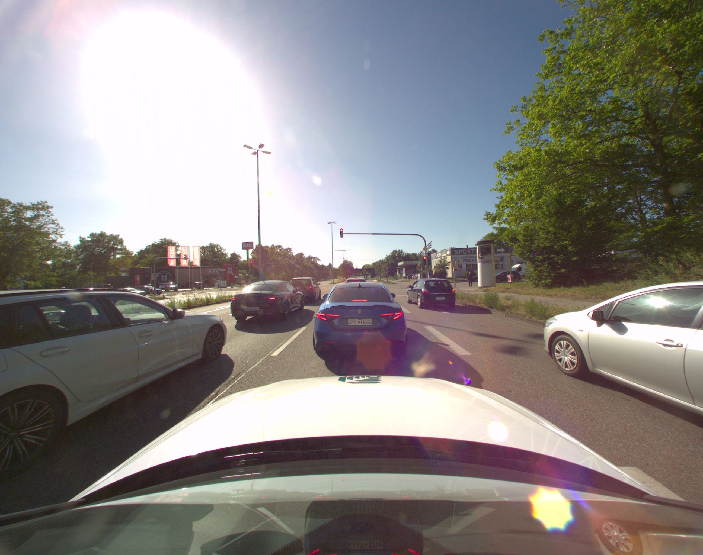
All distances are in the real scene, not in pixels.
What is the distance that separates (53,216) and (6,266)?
5543 millimetres

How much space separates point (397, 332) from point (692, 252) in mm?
11508

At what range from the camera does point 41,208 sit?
21870mm

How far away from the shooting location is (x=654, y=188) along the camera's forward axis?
10.2m

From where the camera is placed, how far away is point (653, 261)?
10.1m

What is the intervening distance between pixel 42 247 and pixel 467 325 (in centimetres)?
3331

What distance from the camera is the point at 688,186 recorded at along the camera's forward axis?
1021 centimetres

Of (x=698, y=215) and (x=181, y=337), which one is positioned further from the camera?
(x=698, y=215)

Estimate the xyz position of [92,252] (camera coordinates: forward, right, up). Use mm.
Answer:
(74459, -74716, 6514)

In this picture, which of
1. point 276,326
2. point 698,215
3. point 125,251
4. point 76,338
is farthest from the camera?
point 125,251

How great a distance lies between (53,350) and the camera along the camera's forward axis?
2.38 m

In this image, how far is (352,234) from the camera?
81.5ft

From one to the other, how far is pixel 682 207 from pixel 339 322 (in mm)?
14179

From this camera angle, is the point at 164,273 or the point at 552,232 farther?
the point at 164,273

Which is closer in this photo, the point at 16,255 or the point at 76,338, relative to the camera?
the point at 76,338

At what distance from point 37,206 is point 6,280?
6117 mm

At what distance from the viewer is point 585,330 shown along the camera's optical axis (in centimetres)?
369

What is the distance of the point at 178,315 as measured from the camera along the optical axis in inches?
156

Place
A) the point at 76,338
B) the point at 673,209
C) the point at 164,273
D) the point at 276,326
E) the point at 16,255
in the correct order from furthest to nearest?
the point at 164,273 → the point at 16,255 → the point at 673,209 → the point at 276,326 → the point at 76,338

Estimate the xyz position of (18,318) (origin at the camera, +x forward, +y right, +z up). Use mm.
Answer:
(2331, -2995, -372)

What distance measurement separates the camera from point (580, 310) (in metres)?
4.01

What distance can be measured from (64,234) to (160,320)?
1145 inches

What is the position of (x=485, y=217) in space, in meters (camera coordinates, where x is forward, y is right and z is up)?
(25.38, 12.47, 5.54)
